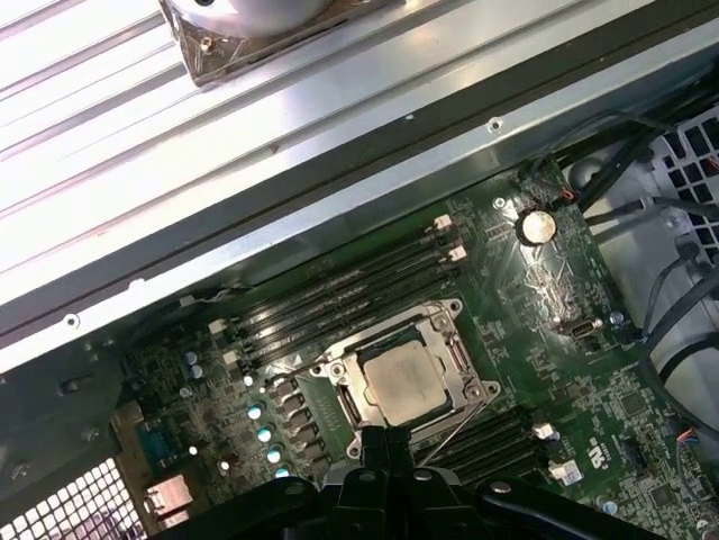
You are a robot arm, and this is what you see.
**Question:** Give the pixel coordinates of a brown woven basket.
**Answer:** I can't find the brown woven basket in this picture.

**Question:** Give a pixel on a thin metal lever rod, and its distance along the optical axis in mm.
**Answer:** x=443, y=442, 272 millimeters

